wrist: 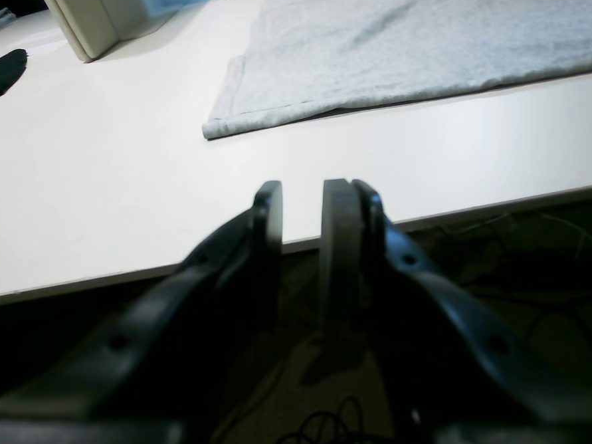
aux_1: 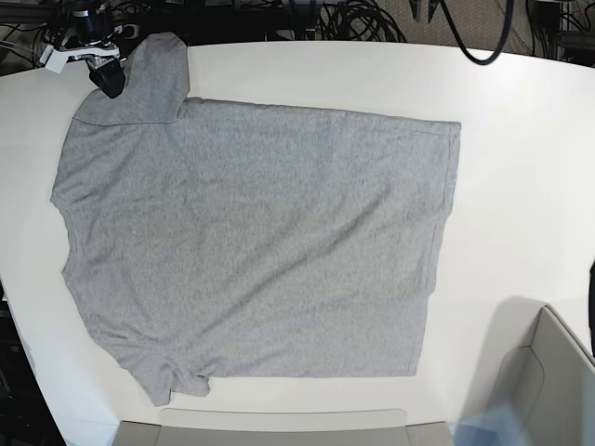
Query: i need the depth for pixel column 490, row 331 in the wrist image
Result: 2.5 inches
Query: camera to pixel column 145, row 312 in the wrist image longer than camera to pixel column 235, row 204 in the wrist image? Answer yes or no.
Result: No
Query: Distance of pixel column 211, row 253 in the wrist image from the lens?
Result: 3.4 inches
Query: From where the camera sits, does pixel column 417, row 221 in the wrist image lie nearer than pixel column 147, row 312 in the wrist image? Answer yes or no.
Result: No
